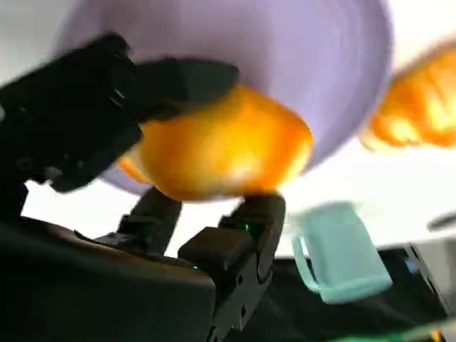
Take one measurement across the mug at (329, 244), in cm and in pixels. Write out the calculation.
Physical span ≈ 12.4 cm
Edge pixels: (312, 209), (357, 299)
Span in pixels = √((357 - 312)² + (299 - 209)²) = 101 px
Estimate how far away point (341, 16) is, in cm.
17.0
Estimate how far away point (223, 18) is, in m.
0.169
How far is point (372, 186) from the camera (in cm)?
36.3
